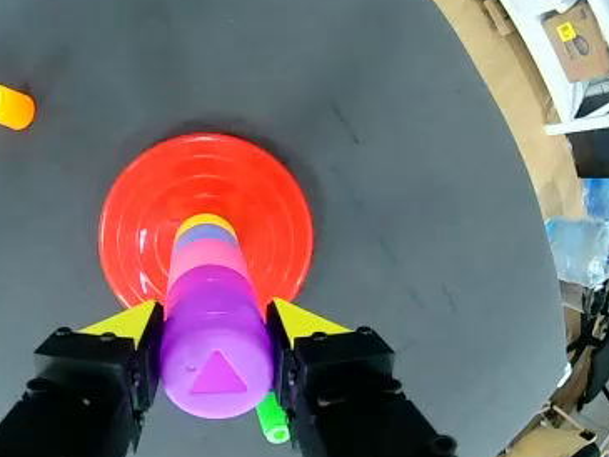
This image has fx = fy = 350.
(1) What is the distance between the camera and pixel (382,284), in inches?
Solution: 13.1 in
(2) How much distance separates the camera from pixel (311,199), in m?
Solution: 0.301 m
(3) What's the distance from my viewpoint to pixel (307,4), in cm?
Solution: 27.7 cm
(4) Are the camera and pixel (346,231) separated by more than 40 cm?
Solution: no
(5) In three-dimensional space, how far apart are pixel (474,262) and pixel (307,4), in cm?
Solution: 31.7 cm
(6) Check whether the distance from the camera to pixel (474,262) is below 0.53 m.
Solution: yes
